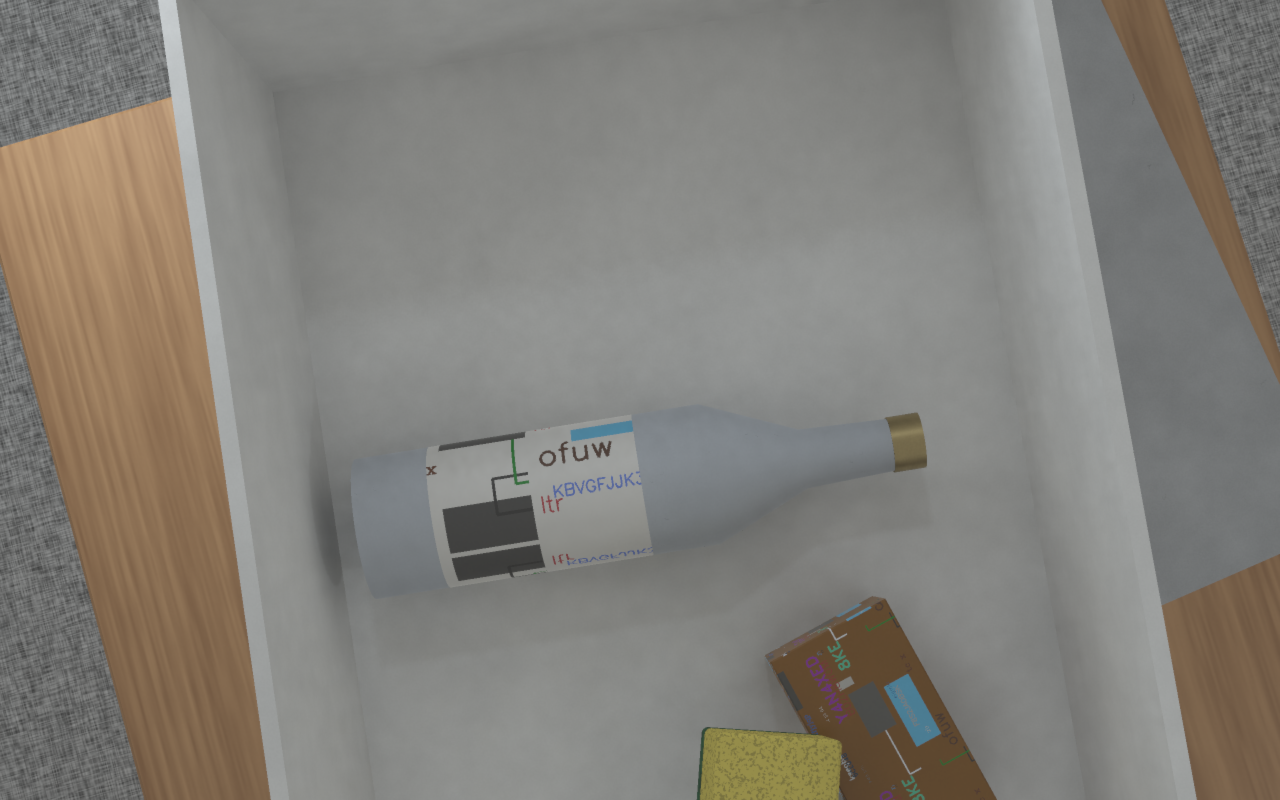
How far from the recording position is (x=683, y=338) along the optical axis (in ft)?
3.57

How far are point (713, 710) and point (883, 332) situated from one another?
0.23 metres

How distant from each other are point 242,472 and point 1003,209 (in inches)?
16.65

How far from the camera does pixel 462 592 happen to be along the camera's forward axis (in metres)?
1.08

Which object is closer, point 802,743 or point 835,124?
point 802,743

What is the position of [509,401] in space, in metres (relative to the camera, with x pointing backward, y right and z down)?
(-1.087, -0.073, 0.001)

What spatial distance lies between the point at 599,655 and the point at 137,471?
279 millimetres

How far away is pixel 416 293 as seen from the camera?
1.09 metres

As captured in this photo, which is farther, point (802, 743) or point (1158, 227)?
point (1158, 227)

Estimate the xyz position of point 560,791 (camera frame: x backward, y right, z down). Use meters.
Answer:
(-1.069, -0.044, 0.215)

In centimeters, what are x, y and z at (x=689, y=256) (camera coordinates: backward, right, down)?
(-109.2, 2.8, -8.0)

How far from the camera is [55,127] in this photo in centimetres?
174.4

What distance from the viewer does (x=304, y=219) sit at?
1098 mm

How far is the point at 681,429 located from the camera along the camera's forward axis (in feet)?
3.33

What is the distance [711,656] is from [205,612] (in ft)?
0.93

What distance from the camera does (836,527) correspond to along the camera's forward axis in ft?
3.54

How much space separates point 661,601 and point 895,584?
0.424 feet

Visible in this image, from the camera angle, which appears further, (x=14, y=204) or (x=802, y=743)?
(x=14, y=204)

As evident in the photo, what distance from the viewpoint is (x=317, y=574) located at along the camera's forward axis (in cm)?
100.7

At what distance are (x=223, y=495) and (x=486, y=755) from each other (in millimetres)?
206

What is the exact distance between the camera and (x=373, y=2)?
0.97 m
